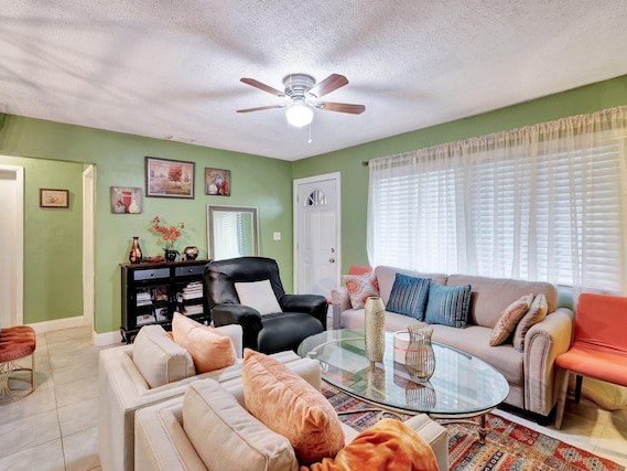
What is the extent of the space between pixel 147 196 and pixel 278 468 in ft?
13.4

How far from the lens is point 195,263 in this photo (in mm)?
4237

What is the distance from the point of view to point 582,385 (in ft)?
8.42

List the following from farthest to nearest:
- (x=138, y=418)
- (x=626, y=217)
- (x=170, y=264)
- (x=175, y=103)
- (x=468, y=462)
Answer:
(x=170, y=264)
(x=175, y=103)
(x=626, y=217)
(x=468, y=462)
(x=138, y=418)

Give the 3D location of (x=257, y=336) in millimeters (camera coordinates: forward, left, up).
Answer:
(2818, 479, -867)

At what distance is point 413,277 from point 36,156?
411 cm

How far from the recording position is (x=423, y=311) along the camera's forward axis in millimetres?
3102

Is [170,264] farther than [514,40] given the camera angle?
Yes

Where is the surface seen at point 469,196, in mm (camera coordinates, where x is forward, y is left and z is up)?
(3292, -1585, 390)

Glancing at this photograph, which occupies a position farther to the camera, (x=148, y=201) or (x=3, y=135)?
(x=148, y=201)

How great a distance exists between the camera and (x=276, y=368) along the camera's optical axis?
113 cm

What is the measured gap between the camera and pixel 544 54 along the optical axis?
84.9 inches

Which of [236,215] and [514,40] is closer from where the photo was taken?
[514,40]

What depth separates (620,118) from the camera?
2421 mm

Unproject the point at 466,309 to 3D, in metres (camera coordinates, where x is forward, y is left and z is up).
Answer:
(2.87, -1.35, -0.65)

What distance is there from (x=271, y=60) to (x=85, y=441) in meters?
2.77

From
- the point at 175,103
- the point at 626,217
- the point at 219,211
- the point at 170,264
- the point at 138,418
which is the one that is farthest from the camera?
the point at 219,211

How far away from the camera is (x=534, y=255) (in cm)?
285

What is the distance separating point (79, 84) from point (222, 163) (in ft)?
7.23

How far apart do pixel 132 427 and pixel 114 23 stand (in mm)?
2077

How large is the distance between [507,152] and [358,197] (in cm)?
190

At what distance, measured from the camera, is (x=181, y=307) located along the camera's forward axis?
13.6 feet

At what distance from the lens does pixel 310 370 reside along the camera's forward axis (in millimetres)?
1531
